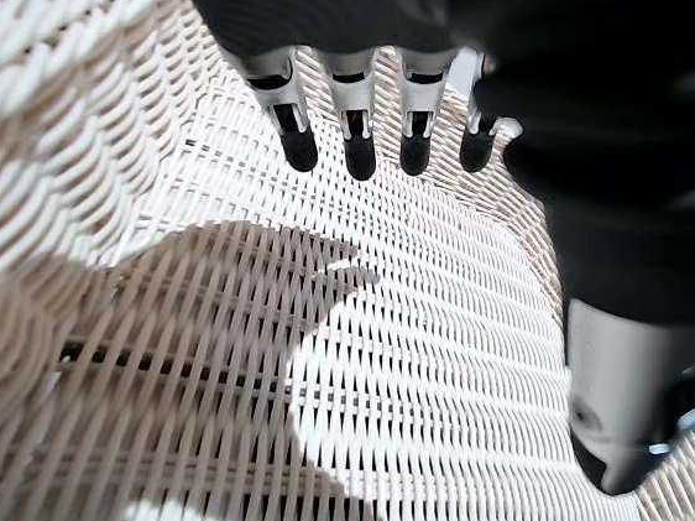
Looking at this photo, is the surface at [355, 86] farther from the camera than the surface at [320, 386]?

Nope.

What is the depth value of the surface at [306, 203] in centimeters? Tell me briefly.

From where the picture was taken, the surface at [306, 203] is about 20.8 cm away.

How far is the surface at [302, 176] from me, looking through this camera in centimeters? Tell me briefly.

From where the picture was taken, the surface at [302, 176] is about 22.0 cm away.

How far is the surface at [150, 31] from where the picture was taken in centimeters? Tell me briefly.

The surface at [150, 31] is at a depth of 13.3 cm.

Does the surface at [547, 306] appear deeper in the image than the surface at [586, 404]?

Yep.

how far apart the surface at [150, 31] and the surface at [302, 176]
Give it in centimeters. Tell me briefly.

Going straight from the surface at [150, 31] to the surface at [302, 176] covers 10.0 cm.

